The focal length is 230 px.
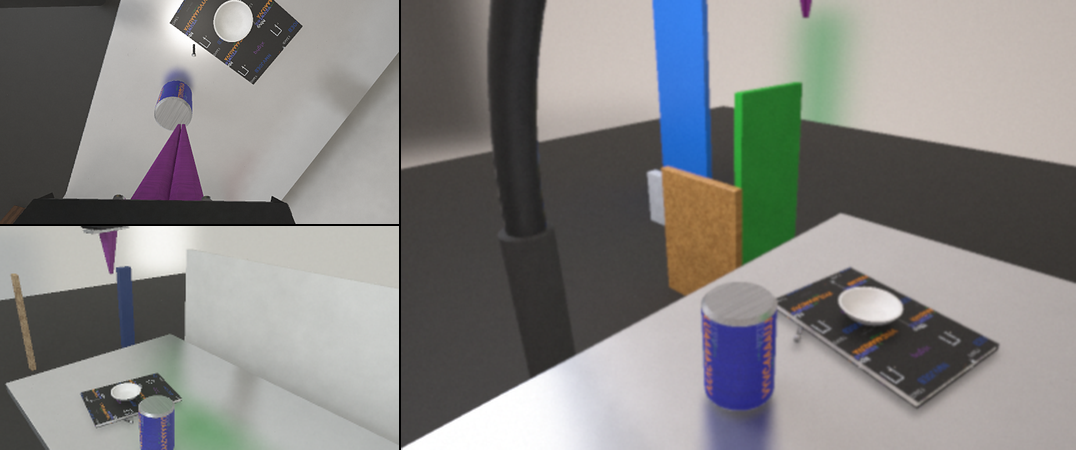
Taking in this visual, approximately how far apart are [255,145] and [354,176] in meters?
0.27

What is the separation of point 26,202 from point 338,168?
7.129 ft

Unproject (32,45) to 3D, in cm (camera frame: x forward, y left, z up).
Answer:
(131.7, 95.3, 38.0)

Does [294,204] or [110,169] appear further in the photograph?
[294,204]

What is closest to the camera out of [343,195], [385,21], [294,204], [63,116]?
[385,21]

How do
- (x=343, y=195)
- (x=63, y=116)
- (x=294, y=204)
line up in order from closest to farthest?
(x=343, y=195)
(x=294, y=204)
(x=63, y=116)

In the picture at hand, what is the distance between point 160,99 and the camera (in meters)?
0.44

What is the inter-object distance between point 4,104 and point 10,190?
74.0 centimetres

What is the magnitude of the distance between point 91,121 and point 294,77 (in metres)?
0.50

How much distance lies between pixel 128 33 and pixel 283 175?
54.9cm

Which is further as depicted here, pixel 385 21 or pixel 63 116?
pixel 63 116

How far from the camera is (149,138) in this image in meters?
0.59

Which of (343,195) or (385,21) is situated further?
(343,195)

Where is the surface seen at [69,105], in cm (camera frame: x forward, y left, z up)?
(148.2, 83.4, 4.0)

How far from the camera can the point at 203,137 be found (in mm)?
596

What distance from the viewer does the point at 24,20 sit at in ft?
4.14

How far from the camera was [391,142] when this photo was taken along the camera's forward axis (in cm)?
54.7

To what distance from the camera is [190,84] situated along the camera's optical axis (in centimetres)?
53.3

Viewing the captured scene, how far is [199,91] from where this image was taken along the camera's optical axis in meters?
0.54

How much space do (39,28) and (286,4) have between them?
1363 mm

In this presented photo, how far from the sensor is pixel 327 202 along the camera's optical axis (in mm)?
650

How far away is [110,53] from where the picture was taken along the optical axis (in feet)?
1.64

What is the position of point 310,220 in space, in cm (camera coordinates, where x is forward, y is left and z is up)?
(68.1, -32.8, -32.0)
